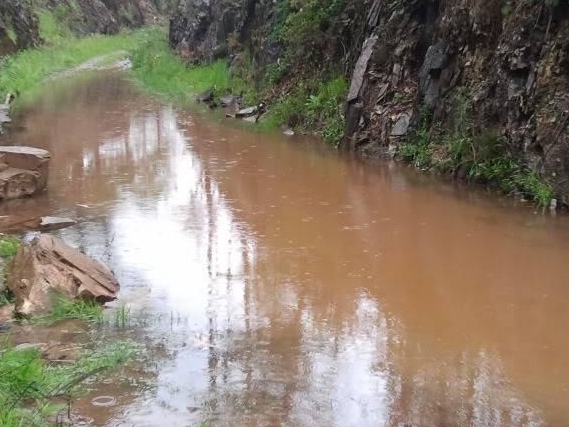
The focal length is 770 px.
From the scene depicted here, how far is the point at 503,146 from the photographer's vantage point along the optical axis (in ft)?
36.9

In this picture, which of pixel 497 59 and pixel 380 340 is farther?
pixel 497 59

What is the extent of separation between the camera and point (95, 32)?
4131cm

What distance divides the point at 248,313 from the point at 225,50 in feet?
66.6

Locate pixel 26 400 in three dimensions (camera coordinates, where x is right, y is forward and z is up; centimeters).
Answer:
(-157, 472, -114)

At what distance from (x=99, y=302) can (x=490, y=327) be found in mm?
3285

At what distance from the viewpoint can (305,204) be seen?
10.5 meters

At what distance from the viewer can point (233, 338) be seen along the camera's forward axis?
6.08 m

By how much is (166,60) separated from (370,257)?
2368cm

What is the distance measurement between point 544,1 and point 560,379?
716 cm

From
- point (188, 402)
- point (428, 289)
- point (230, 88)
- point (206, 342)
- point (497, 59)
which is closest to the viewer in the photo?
point (188, 402)

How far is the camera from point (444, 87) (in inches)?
516

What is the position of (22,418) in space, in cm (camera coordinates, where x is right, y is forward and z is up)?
(-134, 396, -105)

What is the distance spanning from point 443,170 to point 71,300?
24.0 ft

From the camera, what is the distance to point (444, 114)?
1291 centimetres

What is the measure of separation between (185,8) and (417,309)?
1123 inches

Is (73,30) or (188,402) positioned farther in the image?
(73,30)

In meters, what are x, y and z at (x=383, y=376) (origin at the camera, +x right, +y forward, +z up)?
(0.69, 5.40, -1.14)

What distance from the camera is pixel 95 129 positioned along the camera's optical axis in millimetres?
16924

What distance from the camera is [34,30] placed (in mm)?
30930

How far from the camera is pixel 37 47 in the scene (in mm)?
30286

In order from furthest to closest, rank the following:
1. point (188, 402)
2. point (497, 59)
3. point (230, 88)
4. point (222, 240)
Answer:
point (230, 88), point (497, 59), point (222, 240), point (188, 402)

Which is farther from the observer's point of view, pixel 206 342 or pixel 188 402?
pixel 206 342
